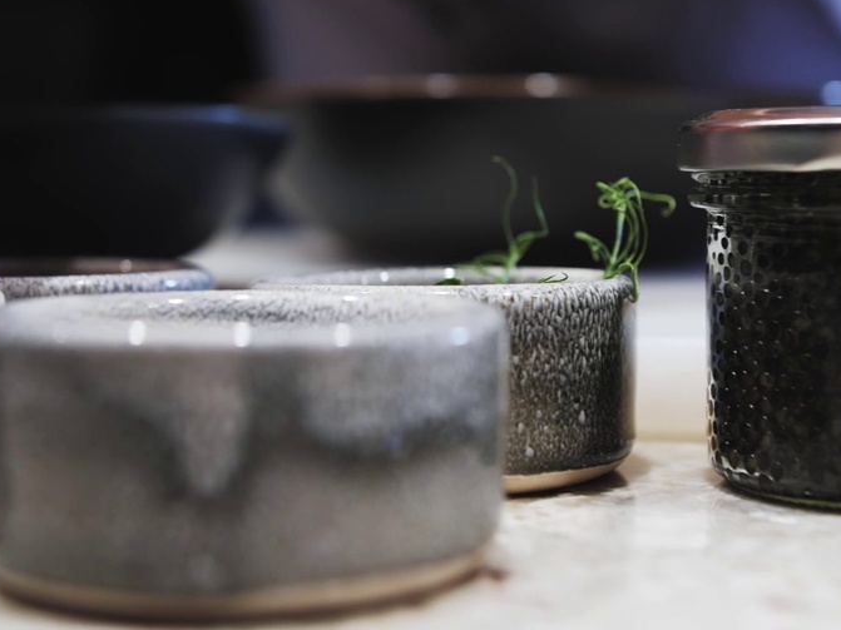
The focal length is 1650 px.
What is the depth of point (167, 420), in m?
0.221
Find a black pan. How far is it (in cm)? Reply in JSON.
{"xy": [454, 180], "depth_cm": 46.2}
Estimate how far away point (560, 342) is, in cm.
28.0
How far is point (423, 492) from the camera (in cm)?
23.0
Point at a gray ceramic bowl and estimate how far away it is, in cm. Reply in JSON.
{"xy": [237, 449], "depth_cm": 22.1}
